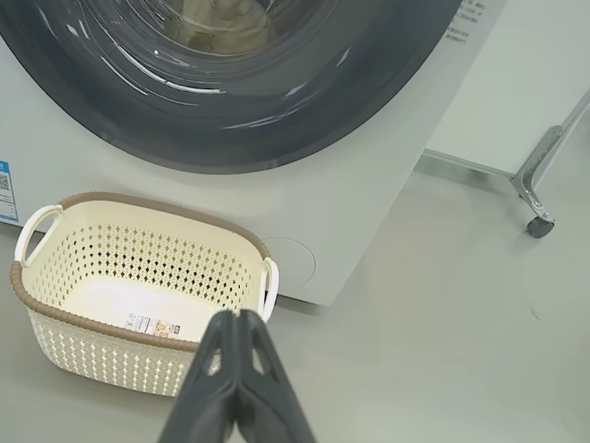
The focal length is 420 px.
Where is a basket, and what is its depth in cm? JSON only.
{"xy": [139, 263], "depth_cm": 62.7}
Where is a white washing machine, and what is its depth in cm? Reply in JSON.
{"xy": [227, 87], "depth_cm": 47.0}
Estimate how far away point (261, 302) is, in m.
0.506
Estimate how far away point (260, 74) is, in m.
0.447
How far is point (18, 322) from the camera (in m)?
0.555
